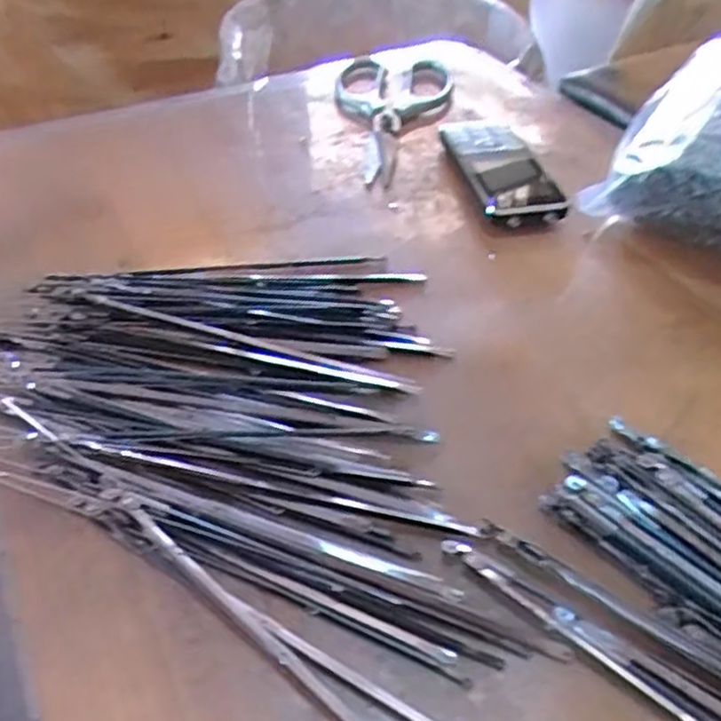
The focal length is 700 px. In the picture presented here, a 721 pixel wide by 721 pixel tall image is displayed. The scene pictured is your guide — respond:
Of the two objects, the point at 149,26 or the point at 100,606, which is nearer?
the point at 100,606

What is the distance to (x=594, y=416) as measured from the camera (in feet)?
1.065

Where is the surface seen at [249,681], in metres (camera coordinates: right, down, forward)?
(-0.038, 0.110, 0.239)

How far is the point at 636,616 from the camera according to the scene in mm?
247

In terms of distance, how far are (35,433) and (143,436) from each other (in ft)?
0.158

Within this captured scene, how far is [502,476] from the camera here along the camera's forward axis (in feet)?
0.990

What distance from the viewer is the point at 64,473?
29.6 centimetres

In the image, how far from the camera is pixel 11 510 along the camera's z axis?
28.9 cm

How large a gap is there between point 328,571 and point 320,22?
857 mm

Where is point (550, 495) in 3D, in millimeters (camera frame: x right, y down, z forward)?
(78, 55, 285)

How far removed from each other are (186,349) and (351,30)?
79.2 cm

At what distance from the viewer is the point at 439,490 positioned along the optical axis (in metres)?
0.292

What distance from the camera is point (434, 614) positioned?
25.2 centimetres

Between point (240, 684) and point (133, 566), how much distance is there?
0.065 metres

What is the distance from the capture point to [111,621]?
0.253 metres

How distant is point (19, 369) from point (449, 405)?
20.7cm

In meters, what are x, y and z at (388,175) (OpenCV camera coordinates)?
(0.020, -0.129, 0.488)

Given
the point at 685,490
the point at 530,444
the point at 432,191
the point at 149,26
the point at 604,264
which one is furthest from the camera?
the point at 149,26

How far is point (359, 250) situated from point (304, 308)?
0.067m

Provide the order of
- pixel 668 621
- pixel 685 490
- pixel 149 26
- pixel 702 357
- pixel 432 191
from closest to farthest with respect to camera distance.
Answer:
pixel 668 621 → pixel 685 490 → pixel 702 357 → pixel 432 191 → pixel 149 26

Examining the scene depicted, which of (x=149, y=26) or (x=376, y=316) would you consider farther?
(x=149, y=26)

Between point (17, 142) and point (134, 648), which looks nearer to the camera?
point (134, 648)

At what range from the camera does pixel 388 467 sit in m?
0.301
